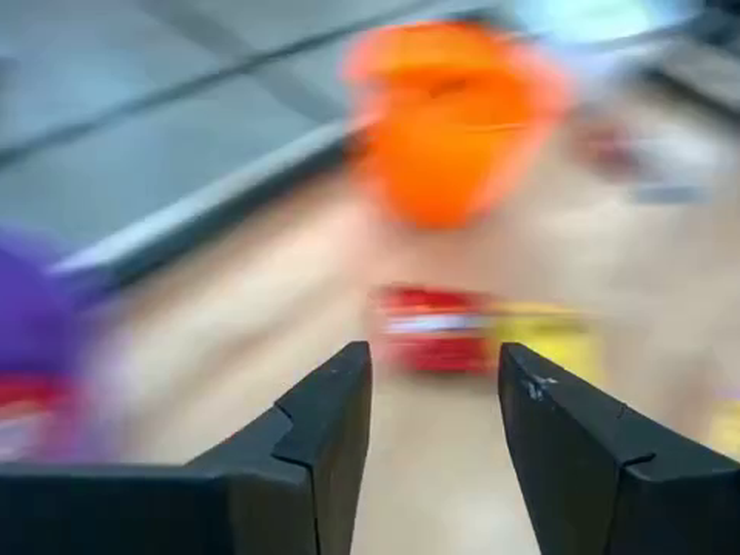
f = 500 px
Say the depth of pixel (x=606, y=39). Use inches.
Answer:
19.6in.
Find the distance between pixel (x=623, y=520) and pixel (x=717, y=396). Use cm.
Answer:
It's about 37.6cm.
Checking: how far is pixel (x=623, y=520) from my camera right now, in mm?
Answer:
Approximately 59mm.
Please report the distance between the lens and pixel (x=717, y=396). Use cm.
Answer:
Looks like 35.3cm.
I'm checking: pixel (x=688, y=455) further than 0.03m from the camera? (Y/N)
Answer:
Y
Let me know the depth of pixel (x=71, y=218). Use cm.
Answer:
147.0cm, roughly.
